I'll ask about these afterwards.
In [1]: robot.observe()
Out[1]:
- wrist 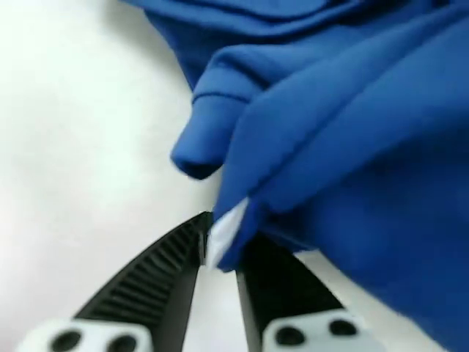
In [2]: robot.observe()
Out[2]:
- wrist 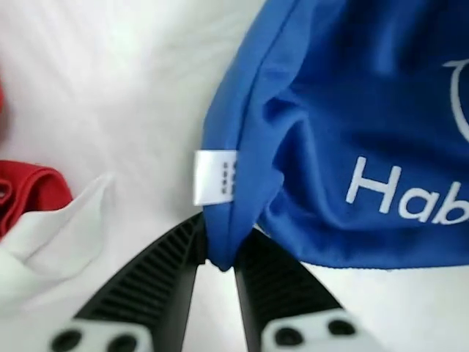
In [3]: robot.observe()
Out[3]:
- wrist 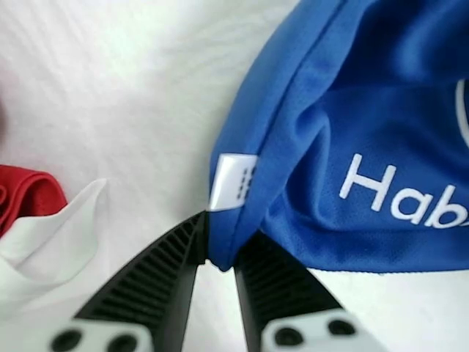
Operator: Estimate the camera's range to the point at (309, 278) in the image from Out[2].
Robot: Roughly 3.7 inches.
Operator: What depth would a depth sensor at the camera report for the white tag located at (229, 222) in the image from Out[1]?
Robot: 4.4 inches, roughly.
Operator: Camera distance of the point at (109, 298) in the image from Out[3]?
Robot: Somewhere near 3.3 inches.
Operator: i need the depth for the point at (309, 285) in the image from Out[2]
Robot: Estimated at 3.6 inches.
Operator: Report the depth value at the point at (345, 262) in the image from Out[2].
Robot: I'd say 5.9 inches.
